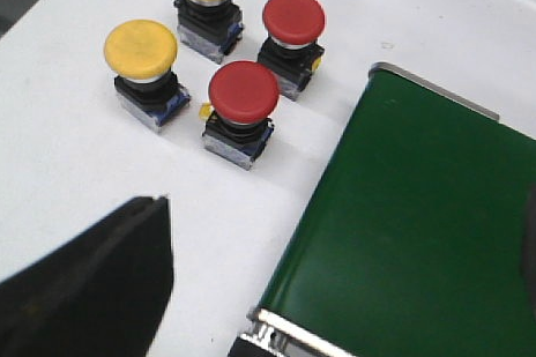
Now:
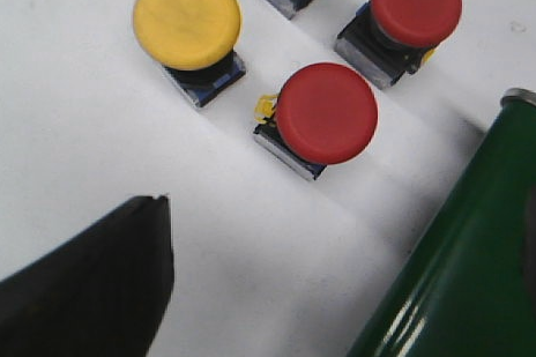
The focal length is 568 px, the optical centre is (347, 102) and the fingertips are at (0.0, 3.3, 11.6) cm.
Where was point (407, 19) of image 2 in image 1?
[288, 26]
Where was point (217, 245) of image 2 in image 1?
[186, 227]
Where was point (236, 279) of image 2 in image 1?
[204, 249]
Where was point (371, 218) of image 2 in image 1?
[302, 191]
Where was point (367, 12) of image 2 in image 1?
[268, 39]
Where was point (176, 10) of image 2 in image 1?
[132, 43]
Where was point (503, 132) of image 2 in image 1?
[370, 92]
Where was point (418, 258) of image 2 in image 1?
[323, 179]
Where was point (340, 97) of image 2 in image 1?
[250, 77]
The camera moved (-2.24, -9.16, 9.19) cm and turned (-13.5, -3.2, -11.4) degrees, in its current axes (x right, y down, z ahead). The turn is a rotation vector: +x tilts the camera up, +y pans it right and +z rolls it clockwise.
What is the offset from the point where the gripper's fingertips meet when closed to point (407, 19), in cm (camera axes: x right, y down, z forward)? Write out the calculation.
In image 1: (288, 26)
Lens distortion: small
Without the rotation = (288, 26) rotated by (13.5, 3.2, 11.4) degrees = (348, -124)
Parallax in y = -124 - 19 = -143 px
Pixels from centre = -124 - 102 = -226 px
Depth = (focal length * move down - pixels from centre * move ahead) / parallax = (568 * (-9.16) - (-226) * 9.19) / (-143) = (-5202.88 - (-2076.94)) / (-143) = -3125.94 / (-143) = 21.9 cm
Right of the camera = (x - centre x) * depth / focal length = (407 - 347) * 21.9 / 568 = 2.3 cm
Down from the camera = (y - centre y) * depth / focal length = (19 - 102) * 21.9 / 568 = -3.2 cm
Offset = (right, down, depth) - fingertips = (2.3, -3.2, 21.9) - (0.0, 3.3, 11.6) = (2.3, -6.5, 10.3) cm
Between the fingers? no
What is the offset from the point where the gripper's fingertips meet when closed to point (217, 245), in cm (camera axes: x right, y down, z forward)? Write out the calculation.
In image 1: (186, 227)
Lens distortion: small
Without the rotation = (186, 227) rotated by (13.5, 3.2, 11.4) degrees = (214, 61)
Parallax in y = 61 - 245 = -184 px
Pixels from centre = 61 - 102 = -41 px
Depth = (focal length * move down - pixels from centre * move ahead) / parallax = (568 * (-9.16) - (-41) * 9.19) / (-184) = (-5202.88 - (-376.79)) / (-184) = -4826.09 / (-184) = 26.2 cm
Right of the camera = (x - centre x) * depth / focal length = (217 - 347) * 26.2 / 568 = -6.0 cm
Down from the camera = (y - centre y) * depth / focal length = (245 - 102) * 26.2 / 568 = 6.6 cm
Offset = (right, down, depth) - fingertips = (-6.0, 6.6, 26.2) - (0.0, 3.3, 11.6) = (-6.0, 3.3, 14.6) cm
Between the fingers? no
